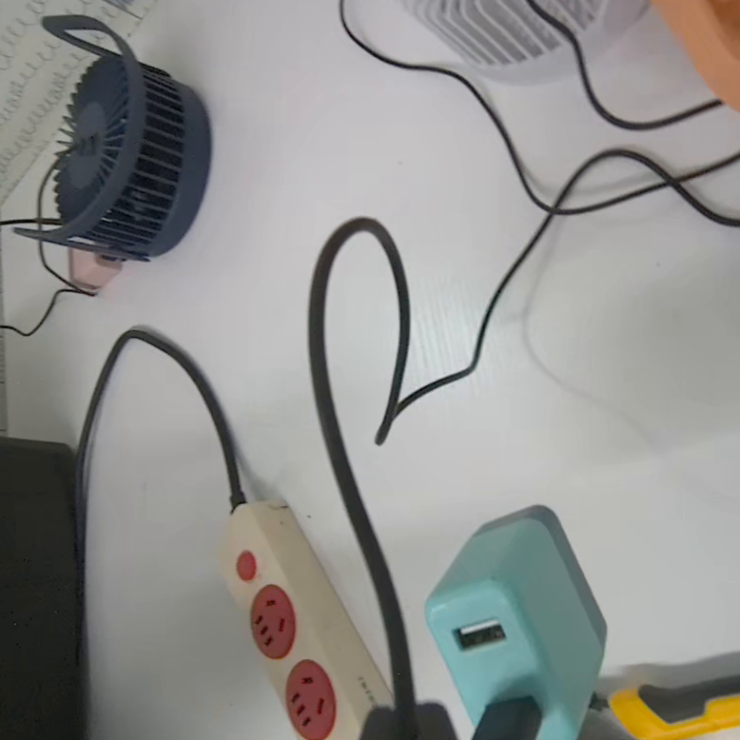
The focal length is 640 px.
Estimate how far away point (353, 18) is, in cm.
41.0
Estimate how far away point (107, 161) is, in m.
0.46
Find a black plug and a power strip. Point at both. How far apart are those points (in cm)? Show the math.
Black plug: pixel (507, 730), depth ~ 12.0 cm
Power strip: pixel (317, 658), depth ~ 33.9 cm
Difference in the image plane ~ 10.0 cm
Depth difference = 33.9 - 12.0 = 21.9 cm
Total distance = sqrt(difference in the image plane**2 + depth difference**2) = sqrt(10.0**2 + 21.9**2) = 24.1 cm
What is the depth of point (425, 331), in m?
0.35
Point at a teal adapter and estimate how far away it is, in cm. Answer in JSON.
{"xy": [514, 611], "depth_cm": 12.3}
